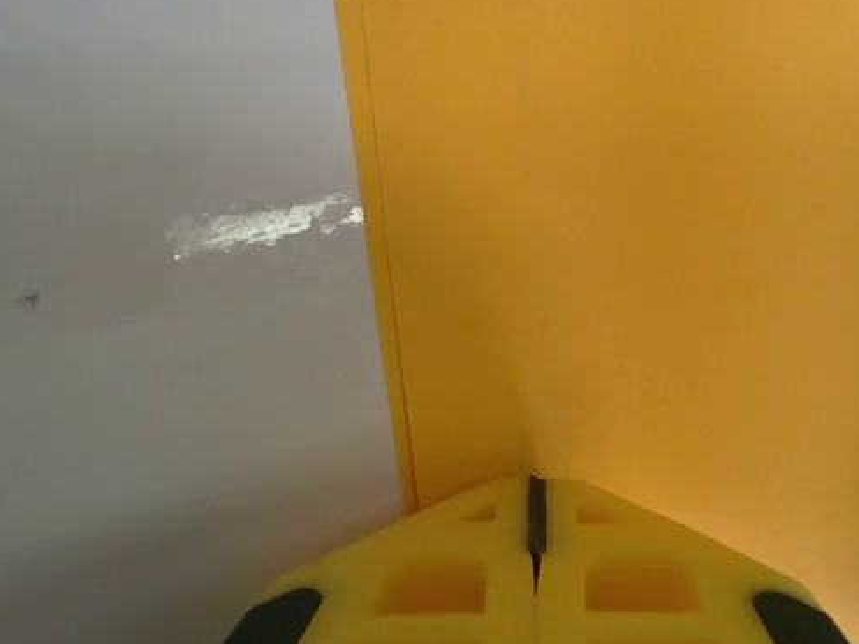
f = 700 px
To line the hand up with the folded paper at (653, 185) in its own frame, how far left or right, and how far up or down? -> right 0.017 m and up 0.038 m
